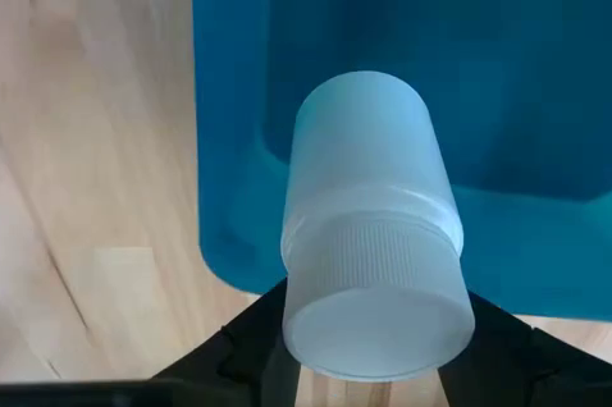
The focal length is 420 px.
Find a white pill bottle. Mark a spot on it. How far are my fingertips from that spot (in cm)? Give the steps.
Where the fingertips would meet: at (373, 298), depth ~ 10.9 cm
White pill bottle: at (368, 219), depth ~ 8.0 cm
Forward = object depth - fingertip depth = 8.0 - 10.9 = -2.9 cm
Right of the fingertips ~ -0.4 cm
Down from the fingertips ~ -2.0 cm
Straight-line distance = sqrt(forward**2 + right**2 + down**2) = sqrt((-2.9)**2 + (-0.4)**2 + (-2.0)**2) = 3.5 cm
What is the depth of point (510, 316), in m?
0.080
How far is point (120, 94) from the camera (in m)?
0.159
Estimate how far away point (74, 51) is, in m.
0.149
